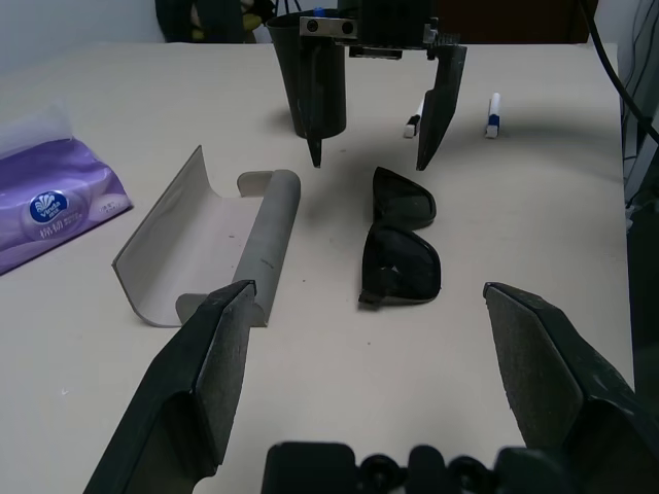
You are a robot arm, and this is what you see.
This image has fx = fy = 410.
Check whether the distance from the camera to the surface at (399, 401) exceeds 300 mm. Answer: no
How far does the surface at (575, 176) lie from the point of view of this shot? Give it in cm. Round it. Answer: Looks like 33 cm.
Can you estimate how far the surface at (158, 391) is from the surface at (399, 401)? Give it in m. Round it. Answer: Close to 0.15 m.
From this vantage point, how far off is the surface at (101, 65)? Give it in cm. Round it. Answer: Its depth is about 85 cm.
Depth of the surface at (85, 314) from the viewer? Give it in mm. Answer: It's about 269 mm away.
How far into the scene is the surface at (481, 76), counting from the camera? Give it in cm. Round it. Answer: 54 cm from the camera.
